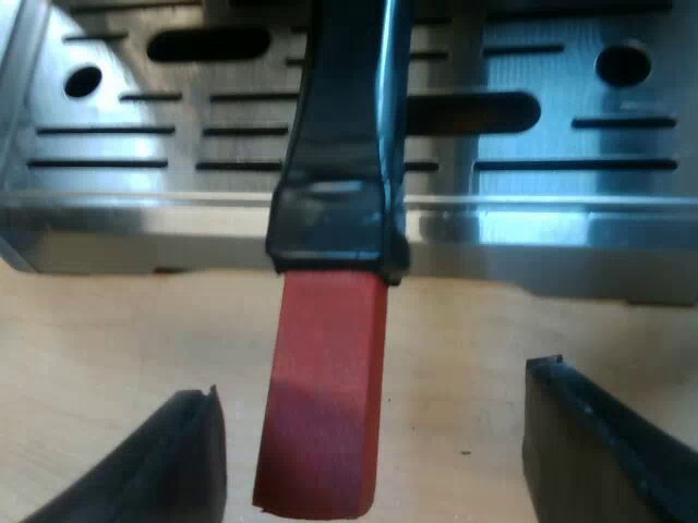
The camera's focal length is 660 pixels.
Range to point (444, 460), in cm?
26 centimeters
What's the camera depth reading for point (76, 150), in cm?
28 centimeters
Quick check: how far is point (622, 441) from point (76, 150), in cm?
26 centimeters
